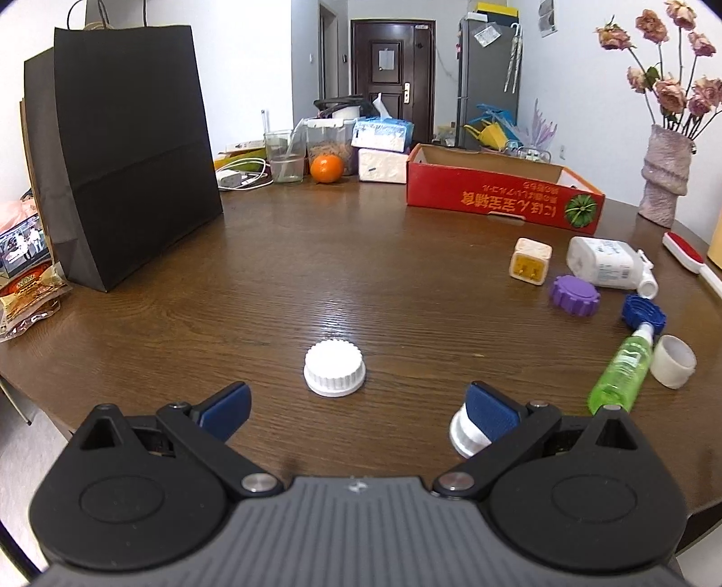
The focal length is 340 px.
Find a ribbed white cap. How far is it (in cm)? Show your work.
Pixel: (334, 368)
Edges: (303, 368), (366, 368)
Span in pixels = 366 − 303 = 63 px
Real span ≈ 4.1 cm
Distance from the camera = focal length × real span ÷ span in pixels = 340 × 4.1 ÷ 63 = 22.1 cm
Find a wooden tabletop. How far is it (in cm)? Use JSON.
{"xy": [316, 271], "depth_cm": 34.6}
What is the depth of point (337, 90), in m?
3.623
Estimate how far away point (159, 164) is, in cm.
36.3
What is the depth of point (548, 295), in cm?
30.8
